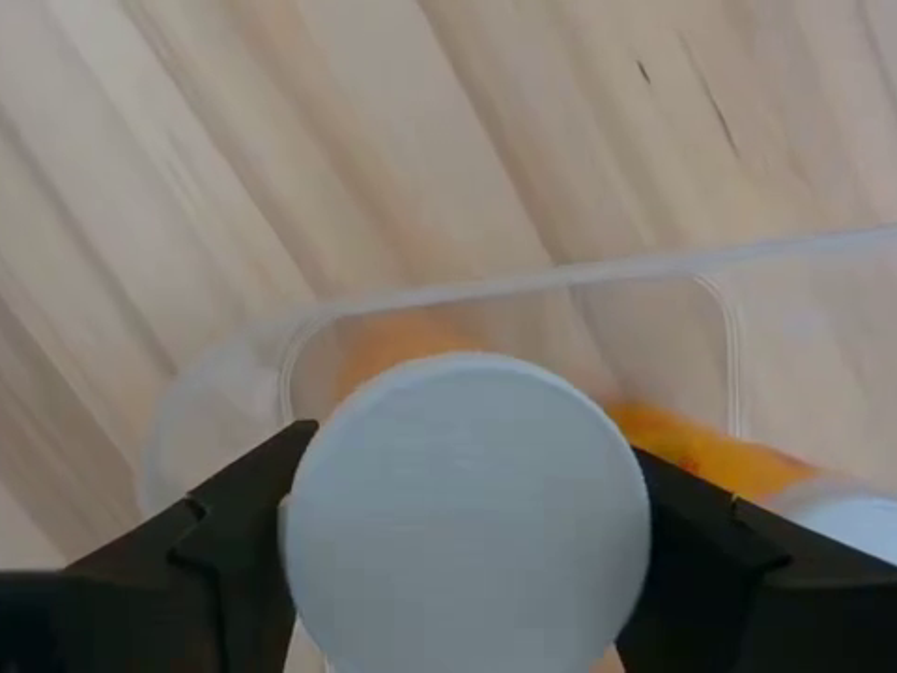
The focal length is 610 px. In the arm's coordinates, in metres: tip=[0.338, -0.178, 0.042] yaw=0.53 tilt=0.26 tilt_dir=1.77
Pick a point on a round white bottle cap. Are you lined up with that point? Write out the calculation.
Round white bottle cap: at (464, 509)
Going straight down, the gripper lands at: (448, 444)
Gap right in the image ≈ -0.003 m
Gap up in the image ≈ 0.002 m
Image right, in the arm's axes = (cos(yaw), sin(yaw)) = (cos(0.53), sin(0.53)) = (0.863, 0.506)
Image up, in the arm's axes = (-sin(yaw), cos(yaw)) = (-0.506, 0.863)
Move = gap right × image right + gap up × image up = -0.003 × (0.863, 0.506) + 0.002 × (-0.506, 0.863) = (-0.004, 0.000) m
New position = tip + move = (0.338, -0.178) + (-0.004, 0.000) = (0.334, -0.178) m
Length of the move = √((-0.004)² + 0.000²) = 0.004 m
Lined up (within 0.02 m)? 0.004 < 0.02, so yes
